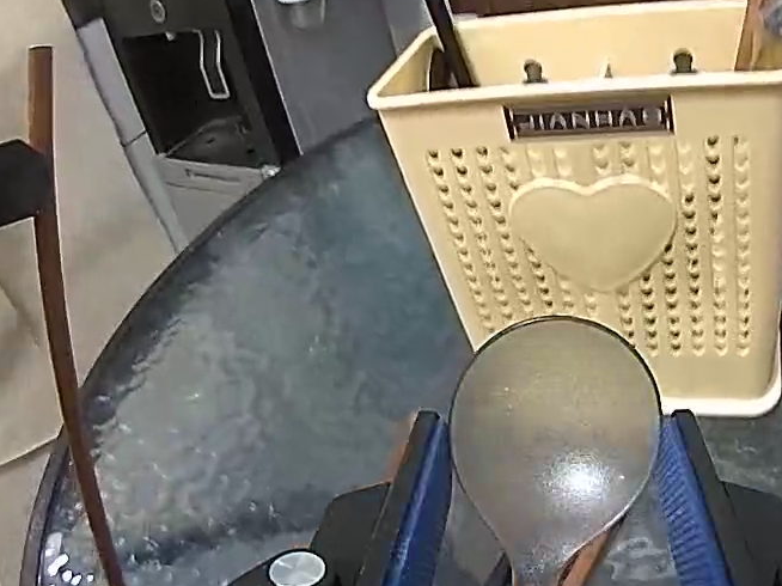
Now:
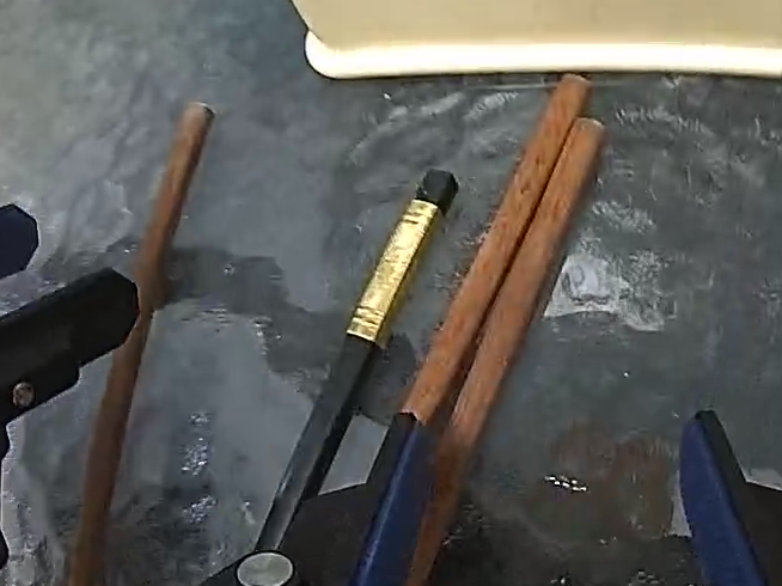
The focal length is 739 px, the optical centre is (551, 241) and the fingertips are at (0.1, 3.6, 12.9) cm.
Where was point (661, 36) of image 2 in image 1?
[685, 394]
